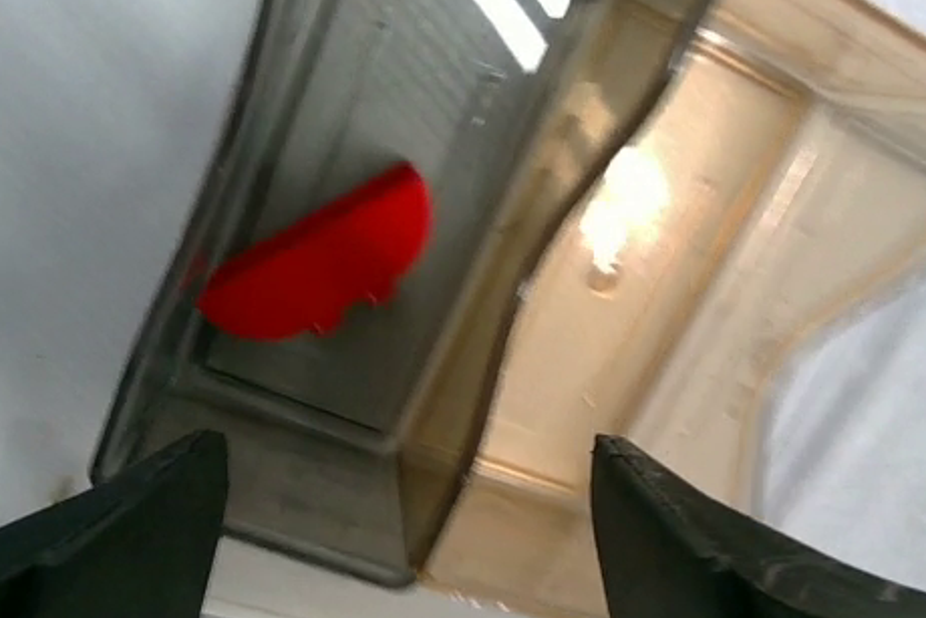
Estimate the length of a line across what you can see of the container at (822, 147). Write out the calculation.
Physical size ≈ 16.1 cm
Edge pixels: (544, 615), (884, 17)
Apparent size = sqrt((884 - 544)^2 + (615 - 17)^2) = 688 px
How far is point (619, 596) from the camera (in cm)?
12.5
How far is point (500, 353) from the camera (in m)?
0.194
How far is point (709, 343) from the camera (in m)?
0.258
